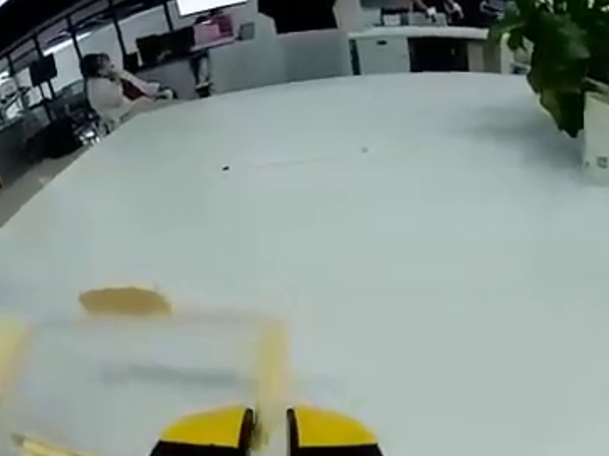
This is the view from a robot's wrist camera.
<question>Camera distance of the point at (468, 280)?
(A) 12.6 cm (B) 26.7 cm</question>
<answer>(B)</answer>
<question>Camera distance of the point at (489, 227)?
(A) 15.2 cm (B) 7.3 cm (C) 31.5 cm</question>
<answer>(C)</answer>
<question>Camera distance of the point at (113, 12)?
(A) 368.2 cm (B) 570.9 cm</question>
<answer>(A)</answer>
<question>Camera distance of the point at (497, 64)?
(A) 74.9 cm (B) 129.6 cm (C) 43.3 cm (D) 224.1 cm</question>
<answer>(D)</answer>
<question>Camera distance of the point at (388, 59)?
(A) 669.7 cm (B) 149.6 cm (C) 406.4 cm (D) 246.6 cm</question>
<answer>(D)</answer>
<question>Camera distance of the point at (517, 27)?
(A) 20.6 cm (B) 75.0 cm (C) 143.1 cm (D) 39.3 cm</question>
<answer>(D)</answer>
